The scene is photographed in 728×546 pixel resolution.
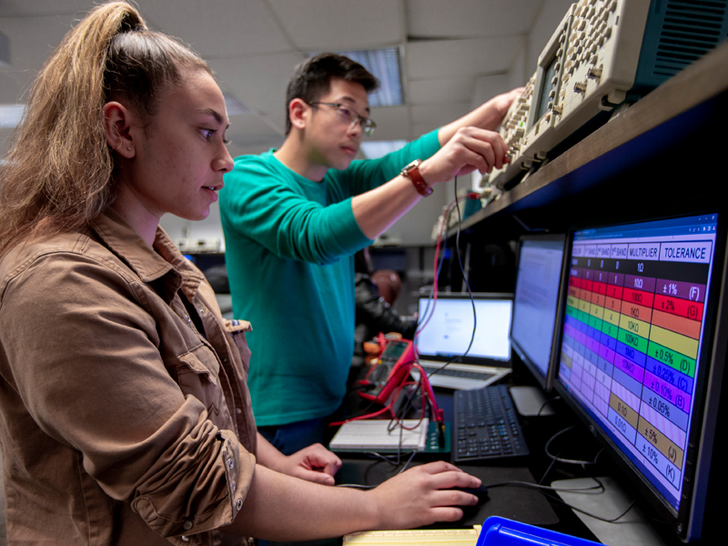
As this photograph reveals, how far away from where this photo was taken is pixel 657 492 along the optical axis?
1.55 feet

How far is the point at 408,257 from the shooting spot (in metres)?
6.83

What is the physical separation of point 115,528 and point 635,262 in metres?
0.87

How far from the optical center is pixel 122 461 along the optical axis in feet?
1.58

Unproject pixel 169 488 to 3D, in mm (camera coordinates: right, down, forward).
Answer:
(-250, 277, 496)

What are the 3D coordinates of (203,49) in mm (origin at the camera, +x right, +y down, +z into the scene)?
(-1202, -1672, 2875)

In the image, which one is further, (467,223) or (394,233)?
(394,233)

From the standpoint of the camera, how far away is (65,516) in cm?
57

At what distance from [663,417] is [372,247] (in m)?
5.82

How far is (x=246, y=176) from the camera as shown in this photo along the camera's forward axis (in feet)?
3.61

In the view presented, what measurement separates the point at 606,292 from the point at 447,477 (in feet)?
1.44

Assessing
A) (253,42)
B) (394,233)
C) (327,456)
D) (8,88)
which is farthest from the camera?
(394,233)

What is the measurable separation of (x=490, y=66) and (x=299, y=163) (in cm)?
263

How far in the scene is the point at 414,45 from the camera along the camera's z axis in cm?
281

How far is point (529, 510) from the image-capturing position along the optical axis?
661 mm

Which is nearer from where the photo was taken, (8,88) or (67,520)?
(67,520)

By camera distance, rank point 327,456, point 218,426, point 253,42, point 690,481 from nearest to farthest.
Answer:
point 690,481 < point 218,426 < point 327,456 < point 253,42

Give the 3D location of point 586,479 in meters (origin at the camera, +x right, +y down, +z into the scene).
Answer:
(0.42, 0.39, 0.71)

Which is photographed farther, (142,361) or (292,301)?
(292,301)

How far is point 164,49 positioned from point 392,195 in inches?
19.8

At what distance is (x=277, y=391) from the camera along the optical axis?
1146 millimetres

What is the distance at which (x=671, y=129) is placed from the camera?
1.16 feet

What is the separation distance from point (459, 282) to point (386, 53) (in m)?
2.00
